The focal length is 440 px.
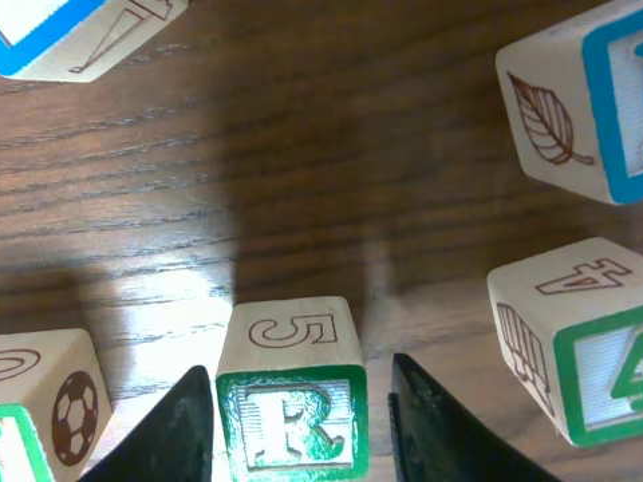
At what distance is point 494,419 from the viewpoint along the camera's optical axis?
13.0cm

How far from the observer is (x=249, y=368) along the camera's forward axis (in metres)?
0.09

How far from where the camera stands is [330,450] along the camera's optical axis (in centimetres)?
9.2

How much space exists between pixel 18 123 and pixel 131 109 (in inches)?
1.07

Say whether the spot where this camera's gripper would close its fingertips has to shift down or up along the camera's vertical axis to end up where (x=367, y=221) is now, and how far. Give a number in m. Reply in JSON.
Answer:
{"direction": "up", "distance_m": 0.039}

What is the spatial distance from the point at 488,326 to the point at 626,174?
56 mm

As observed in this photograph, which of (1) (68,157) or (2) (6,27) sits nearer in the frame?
(2) (6,27)

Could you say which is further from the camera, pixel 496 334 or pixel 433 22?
pixel 496 334

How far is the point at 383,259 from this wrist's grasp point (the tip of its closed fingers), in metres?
0.04

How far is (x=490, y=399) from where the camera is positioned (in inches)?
5.02

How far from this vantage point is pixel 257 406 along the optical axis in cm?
8.7

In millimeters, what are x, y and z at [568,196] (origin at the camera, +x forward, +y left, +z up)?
(110, -60, 11)

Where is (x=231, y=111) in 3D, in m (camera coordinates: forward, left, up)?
(0.098, 0.021, 0.029)

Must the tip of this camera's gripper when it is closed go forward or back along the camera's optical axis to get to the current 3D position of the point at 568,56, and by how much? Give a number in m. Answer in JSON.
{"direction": "back", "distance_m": 0.022}

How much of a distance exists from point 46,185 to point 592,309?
122 mm

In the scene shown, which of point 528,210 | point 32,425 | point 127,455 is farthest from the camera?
point 528,210

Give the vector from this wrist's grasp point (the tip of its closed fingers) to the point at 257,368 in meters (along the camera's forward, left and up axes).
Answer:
(-0.009, 0.005, 0.009)

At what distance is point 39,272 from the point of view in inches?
4.18

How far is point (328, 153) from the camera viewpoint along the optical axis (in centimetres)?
10.2

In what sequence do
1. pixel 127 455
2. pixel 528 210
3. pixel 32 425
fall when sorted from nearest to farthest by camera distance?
pixel 127 455 < pixel 32 425 < pixel 528 210

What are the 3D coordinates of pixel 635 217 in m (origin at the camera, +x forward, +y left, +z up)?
(0.113, -0.077, 0.006)

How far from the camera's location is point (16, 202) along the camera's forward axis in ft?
0.33

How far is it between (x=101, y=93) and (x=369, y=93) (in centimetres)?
6.0

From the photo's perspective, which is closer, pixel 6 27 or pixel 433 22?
pixel 6 27

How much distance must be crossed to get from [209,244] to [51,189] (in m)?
0.04

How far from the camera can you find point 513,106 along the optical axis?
3.82 inches

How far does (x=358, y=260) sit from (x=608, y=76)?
0.203ft
